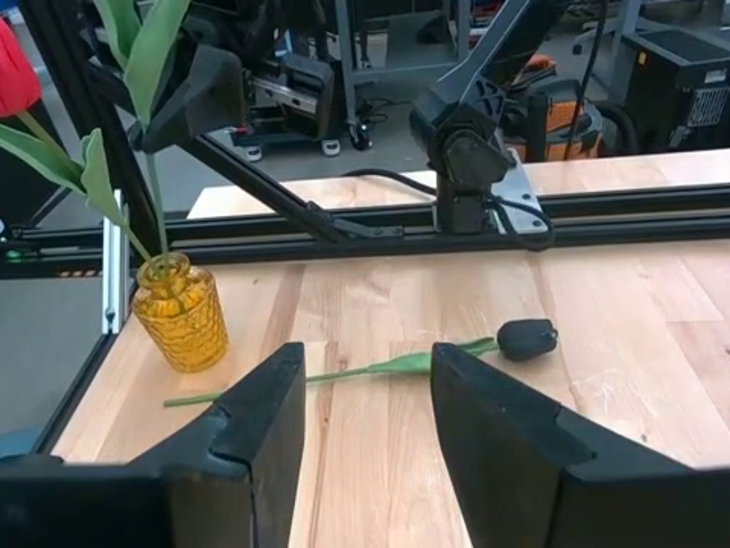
(1) Compute the depth of pixel <625, 181> in camera coordinates. Answer in millimeters.
Solution: Pixel <625, 181> is at a depth of 609 mm.
(2) the depth at pixel <73, 364>? Answer in millimeters.
Solution: The distance from the camera to pixel <73, 364> comes out to 1578 mm.
(3) How much distance lies between pixel <117, 404> and pixel <52, 288>, point to point? Answer in millimeters.
Solution: The direct distance between pixel <117, 404> and pixel <52, 288> works out to 1880 mm.
(4) Camera-to-pixel <52, 288> range? Answer in millimeters.
Solution: The picture puts pixel <52, 288> at a depth of 1949 mm.
